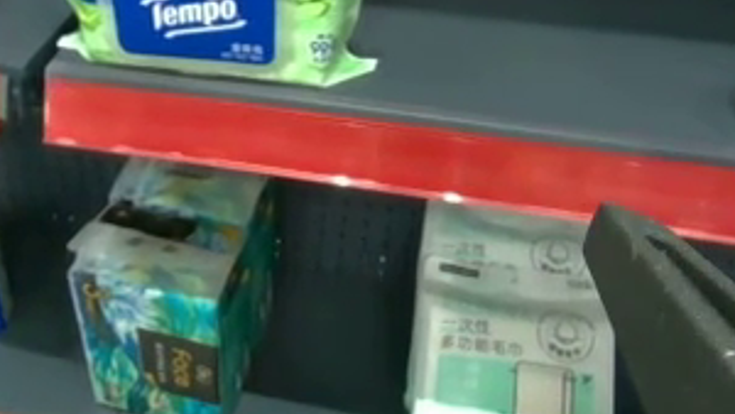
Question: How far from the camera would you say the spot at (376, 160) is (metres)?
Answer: 0.469 metres

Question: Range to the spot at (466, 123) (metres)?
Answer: 0.466 metres

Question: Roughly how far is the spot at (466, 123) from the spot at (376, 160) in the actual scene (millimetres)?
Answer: 53 millimetres

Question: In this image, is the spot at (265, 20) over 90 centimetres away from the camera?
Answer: nope

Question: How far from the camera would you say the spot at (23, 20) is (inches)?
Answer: 19.8 inches

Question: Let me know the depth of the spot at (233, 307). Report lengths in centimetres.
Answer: 66.6 centimetres

